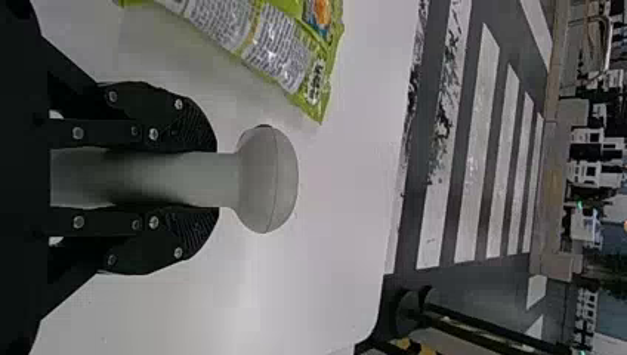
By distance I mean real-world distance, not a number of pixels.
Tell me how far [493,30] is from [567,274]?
172.15 inches

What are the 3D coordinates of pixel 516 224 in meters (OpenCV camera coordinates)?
(2.764, 0.670, 4.448)

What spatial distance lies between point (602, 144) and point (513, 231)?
480.2cm

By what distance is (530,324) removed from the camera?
581.1cm

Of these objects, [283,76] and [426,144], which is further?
[426,144]

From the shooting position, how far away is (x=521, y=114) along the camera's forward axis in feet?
13.823

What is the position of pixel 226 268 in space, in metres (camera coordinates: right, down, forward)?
(-0.094, 0.095, 0.330)

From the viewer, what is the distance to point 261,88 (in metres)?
0.344

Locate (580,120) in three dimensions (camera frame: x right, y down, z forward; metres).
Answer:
(4.475, -0.951, 5.439)

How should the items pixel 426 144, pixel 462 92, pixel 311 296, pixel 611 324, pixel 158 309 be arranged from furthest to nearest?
pixel 611 324
pixel 462 92
pixel 426 144
pixel 311 296
pixel 158 309

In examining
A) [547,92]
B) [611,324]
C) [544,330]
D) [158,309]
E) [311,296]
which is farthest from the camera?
[611,324]

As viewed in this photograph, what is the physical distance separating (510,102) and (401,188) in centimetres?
266.6

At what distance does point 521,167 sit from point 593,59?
19.613ft

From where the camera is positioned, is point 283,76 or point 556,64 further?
point 556,64

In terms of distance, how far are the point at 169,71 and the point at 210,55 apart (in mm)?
44

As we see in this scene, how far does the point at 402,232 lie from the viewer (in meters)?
2.127

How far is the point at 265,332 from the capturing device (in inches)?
14.69

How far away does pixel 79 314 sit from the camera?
0.239 meters

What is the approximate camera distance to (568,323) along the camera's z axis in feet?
34.554

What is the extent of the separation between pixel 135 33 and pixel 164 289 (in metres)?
0.218

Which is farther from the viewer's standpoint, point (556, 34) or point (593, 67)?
point (593, 67)

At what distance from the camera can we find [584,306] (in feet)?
34.945

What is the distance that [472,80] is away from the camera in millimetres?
2865
